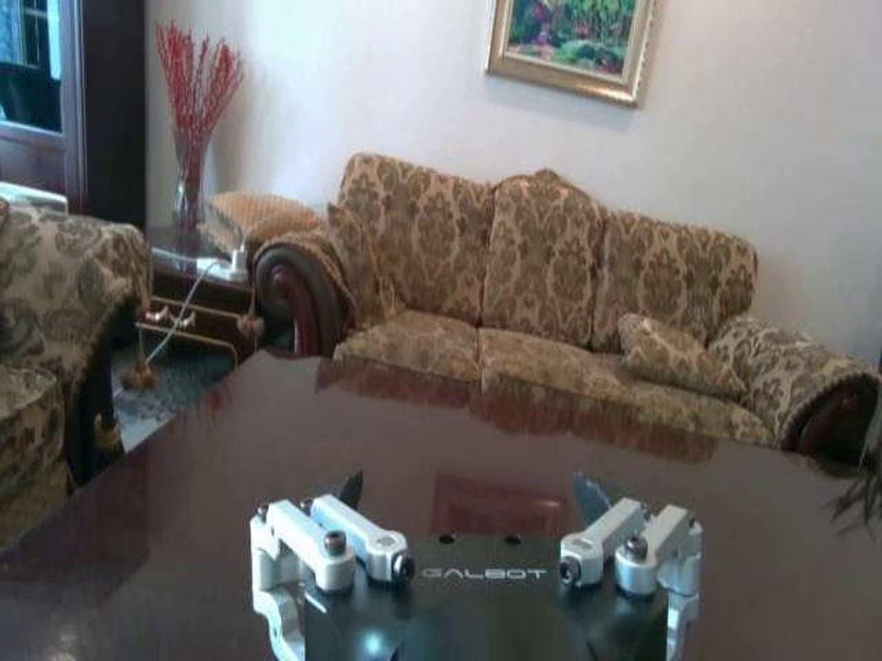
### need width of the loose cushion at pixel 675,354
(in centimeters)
21.7 cm

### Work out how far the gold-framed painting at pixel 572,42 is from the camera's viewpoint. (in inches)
90.4 in

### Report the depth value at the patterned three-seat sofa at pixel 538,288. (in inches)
84.8 in

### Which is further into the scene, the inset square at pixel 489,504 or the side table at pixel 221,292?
the side table

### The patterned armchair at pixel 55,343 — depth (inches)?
41.5 in

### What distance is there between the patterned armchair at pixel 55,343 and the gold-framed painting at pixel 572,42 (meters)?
2.313 m

